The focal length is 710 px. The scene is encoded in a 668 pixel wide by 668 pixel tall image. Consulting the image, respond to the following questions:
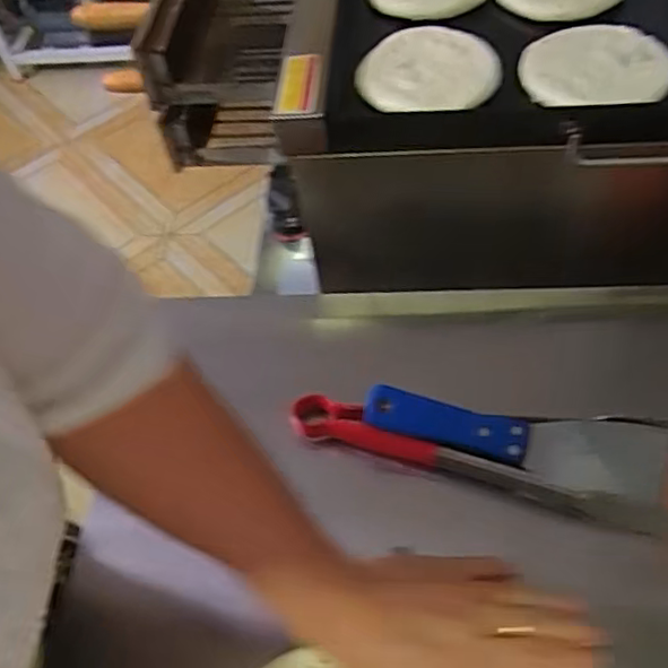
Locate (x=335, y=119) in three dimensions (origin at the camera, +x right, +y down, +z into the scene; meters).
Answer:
(0.001, -0.173, 0.564)

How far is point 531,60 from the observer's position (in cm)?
61.9

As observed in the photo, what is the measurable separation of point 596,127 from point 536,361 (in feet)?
0.895

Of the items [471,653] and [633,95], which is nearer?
[471,653]

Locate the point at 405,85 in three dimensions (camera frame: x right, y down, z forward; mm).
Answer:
(63, -218, 610)

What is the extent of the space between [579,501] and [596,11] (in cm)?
46.3

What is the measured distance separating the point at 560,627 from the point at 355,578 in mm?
128

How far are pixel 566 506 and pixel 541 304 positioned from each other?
0.813 feet

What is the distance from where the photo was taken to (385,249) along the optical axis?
0.677 meters

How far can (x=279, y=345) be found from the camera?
2.506 feet

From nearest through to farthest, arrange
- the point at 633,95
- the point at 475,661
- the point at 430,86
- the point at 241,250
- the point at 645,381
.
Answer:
the point at 475,661 < the point at 633,95 < the point at 430,86 < the point at 645,381 < the point at 241,250

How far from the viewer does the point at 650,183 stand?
0.581 meters

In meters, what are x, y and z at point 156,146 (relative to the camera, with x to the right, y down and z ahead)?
(-0.474, -0.504, 1.901)

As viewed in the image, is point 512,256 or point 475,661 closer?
point 475,661

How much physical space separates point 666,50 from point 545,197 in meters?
0.168

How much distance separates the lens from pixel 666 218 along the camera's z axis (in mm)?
614

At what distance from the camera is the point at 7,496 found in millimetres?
273

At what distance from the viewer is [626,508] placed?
477 mm

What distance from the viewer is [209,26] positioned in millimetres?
908

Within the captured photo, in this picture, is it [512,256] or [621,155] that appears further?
[512,256]

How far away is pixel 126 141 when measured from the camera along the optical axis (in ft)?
6.480

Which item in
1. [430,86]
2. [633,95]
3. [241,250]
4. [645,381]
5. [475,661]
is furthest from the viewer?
[241,250]

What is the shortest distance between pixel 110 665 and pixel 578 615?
34.5 centimetres
